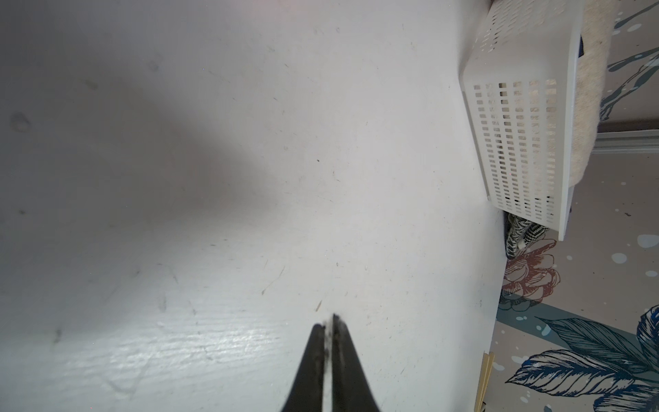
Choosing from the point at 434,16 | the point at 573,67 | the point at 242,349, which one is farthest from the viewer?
the point at 434,16

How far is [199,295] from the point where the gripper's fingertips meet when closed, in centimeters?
7.0

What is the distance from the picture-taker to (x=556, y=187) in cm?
30.3

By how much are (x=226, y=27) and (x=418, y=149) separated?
0.661ft

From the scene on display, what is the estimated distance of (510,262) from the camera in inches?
27.32

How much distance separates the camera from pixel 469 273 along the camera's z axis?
1.368 feet

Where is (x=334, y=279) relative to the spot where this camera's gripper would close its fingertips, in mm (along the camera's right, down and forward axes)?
(5, 7, 87)

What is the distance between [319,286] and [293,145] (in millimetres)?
98

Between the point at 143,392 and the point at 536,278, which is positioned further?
the point at 536,278

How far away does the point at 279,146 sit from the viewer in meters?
0.138

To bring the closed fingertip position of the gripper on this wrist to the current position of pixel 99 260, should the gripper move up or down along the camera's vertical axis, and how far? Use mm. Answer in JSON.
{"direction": "up", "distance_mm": 29}

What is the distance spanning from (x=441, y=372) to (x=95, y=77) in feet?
1.647

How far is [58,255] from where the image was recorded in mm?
84

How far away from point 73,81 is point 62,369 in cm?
10.1

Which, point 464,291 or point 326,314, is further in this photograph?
point 464,291

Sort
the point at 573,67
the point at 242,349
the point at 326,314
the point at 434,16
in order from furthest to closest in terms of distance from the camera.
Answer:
the point at 434,16 > the point at 573,67 > the point at 326,314 > the point at 242,349

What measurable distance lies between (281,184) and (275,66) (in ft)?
0.206

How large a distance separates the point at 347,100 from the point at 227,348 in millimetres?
169

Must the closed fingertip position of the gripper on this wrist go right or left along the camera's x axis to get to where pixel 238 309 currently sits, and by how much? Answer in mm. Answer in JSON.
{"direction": "left", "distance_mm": 52}

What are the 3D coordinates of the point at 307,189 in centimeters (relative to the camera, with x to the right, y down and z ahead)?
(-1.4, -0.8, 15.5)

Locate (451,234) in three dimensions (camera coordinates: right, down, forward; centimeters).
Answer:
(17.9, 4.5, 33.7)

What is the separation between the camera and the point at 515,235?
54.7cm

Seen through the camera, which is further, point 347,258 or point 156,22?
point 347,258

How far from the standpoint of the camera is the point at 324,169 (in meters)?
0.163

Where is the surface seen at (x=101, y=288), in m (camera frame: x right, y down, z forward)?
(-0.091, 0.033, 0.092)

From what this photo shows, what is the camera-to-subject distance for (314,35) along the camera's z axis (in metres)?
0.145

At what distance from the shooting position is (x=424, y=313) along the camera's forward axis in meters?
0.305
